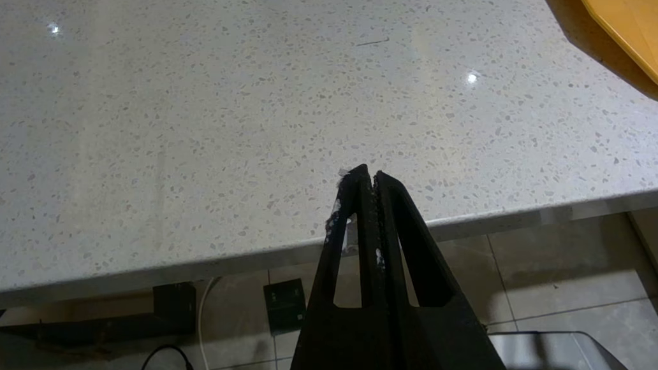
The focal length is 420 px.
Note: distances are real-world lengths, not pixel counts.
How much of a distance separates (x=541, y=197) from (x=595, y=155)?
0.168ft

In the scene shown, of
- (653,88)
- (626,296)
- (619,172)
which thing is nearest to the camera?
(619,172)

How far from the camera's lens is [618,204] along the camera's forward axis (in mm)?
259

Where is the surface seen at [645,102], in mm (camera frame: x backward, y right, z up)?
(-285, 219, 57)

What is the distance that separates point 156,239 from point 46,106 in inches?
5.55

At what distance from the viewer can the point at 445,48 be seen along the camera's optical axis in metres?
0.31

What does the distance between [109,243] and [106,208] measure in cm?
2.4

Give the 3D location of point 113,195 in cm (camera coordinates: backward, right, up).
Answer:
(-26.1, -13.6, -0.7)

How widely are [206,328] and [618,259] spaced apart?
3.528 feet

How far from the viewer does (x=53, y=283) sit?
237 mm

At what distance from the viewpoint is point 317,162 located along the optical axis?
0.881 ft

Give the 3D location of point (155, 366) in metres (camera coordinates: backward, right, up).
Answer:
(-0.982, -0.419, -0.438)

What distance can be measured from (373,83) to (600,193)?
0.535 ft

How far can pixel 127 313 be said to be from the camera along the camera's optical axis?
0.88 m

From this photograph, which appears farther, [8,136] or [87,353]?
[87,353]

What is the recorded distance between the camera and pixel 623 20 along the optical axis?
0.28 m

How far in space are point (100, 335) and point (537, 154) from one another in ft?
3.30

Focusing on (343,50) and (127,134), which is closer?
(127,134)

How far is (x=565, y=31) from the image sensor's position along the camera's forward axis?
1.041 feet

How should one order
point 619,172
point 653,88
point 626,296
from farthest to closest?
1. point 626,296
2. point 653,88
3. point 619,172

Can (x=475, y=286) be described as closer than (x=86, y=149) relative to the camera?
No

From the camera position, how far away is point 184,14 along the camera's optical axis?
0.33 m

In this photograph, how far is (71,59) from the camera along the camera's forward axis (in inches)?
12.46
